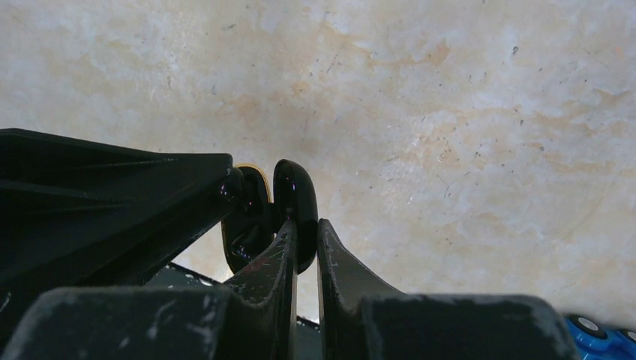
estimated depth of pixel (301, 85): 26.6 cm
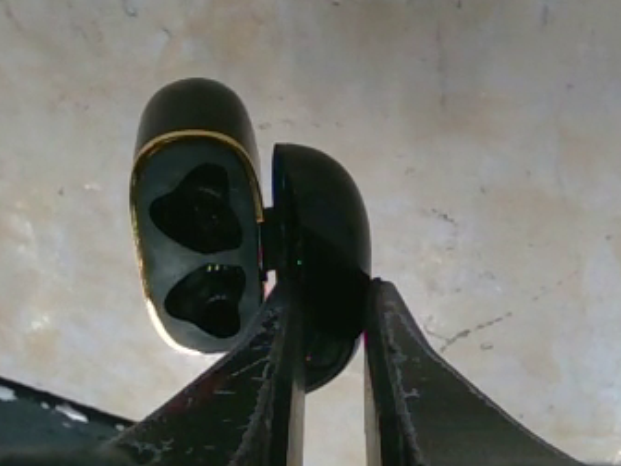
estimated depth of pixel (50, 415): 33.9 cm
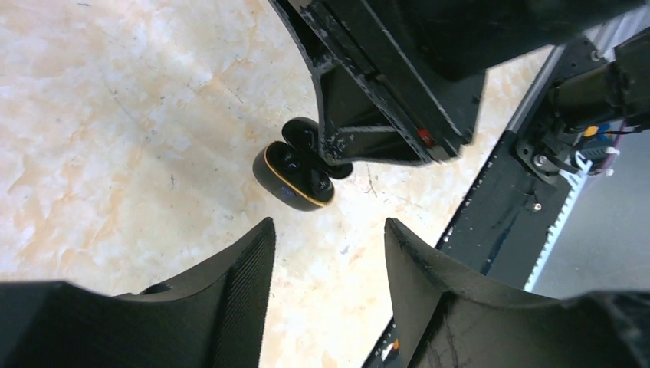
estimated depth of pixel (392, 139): 16.8 cm
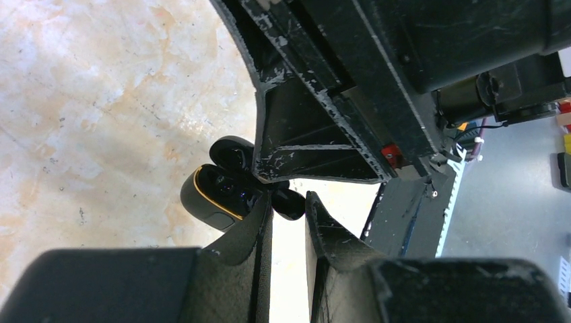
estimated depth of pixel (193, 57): 24.7 cm
